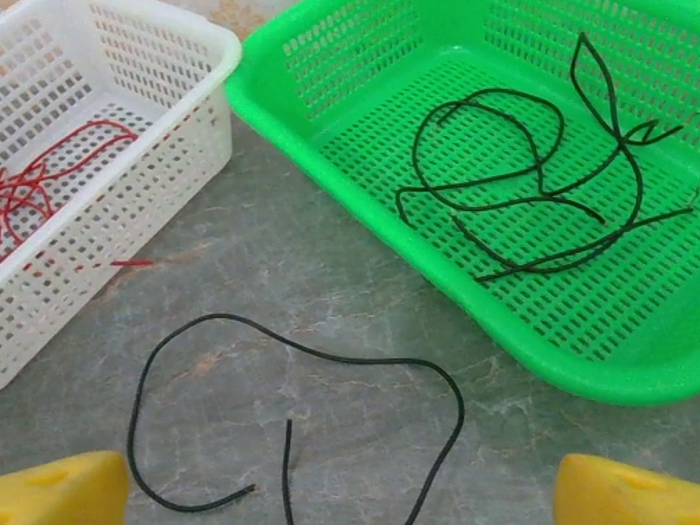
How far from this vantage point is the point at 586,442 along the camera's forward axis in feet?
1.013

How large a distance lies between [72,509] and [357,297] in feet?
1.035

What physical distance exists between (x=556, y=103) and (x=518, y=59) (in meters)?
0.054

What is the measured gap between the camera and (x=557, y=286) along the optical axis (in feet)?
1.186

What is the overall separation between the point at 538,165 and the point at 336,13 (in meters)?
0.199

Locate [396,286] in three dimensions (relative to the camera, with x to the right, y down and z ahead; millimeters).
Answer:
(33, 17, 386)

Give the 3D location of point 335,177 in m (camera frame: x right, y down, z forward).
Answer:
(-0.009, -0.050, 0.317)

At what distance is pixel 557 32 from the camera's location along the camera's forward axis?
42.9 cm

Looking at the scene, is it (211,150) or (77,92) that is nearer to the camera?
(211,150)

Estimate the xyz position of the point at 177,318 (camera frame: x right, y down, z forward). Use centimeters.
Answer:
(-12.9, 4.2, 40.2)

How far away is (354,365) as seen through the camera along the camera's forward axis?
1.175 feet

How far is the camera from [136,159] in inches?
13.94

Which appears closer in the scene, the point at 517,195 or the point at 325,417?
the point at 325,417

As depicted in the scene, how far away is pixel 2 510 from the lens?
0.069m

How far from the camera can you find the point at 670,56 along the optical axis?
14.66 inches

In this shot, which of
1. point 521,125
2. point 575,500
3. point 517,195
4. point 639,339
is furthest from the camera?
point 521,125

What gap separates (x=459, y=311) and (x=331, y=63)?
0.774 ft

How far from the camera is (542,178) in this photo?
1.341 ft

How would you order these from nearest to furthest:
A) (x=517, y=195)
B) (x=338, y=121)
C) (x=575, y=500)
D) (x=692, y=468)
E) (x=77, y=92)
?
(x=575, y=500) → (x=692, y=468) → (x=517, y=195) → (x=338, y=121) → (x=77, y=92)

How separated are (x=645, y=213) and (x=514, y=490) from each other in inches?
8.34

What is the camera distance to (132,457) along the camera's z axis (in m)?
0.348

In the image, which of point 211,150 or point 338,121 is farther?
point 338,121

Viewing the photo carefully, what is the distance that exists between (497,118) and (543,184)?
78mm
